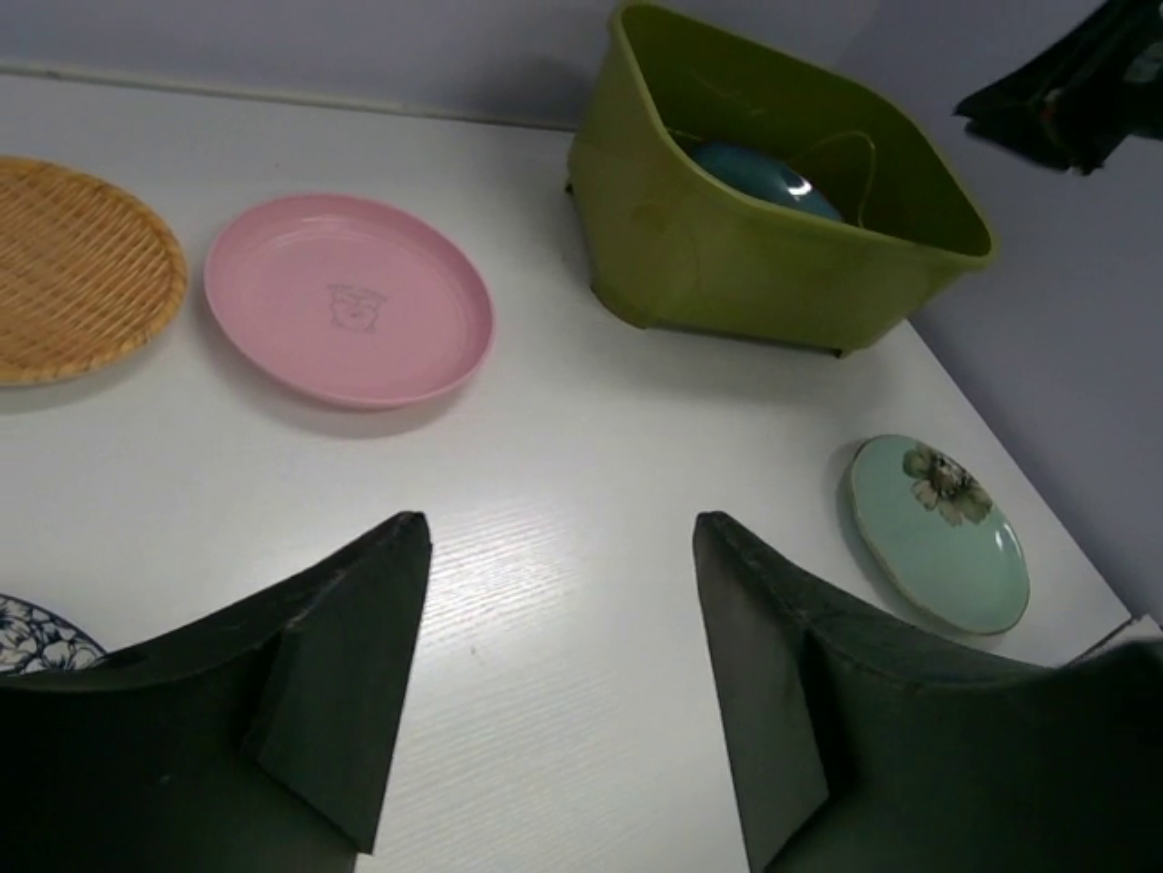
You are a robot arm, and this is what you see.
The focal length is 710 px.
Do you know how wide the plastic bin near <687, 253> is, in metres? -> I'd put it at 0.363 m.
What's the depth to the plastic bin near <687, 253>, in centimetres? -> Approximately 55.9 cm.
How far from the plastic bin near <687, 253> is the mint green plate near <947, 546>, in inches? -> approx 14.1 in
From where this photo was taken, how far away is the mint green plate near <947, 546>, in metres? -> Somewhere near 0.643 m.
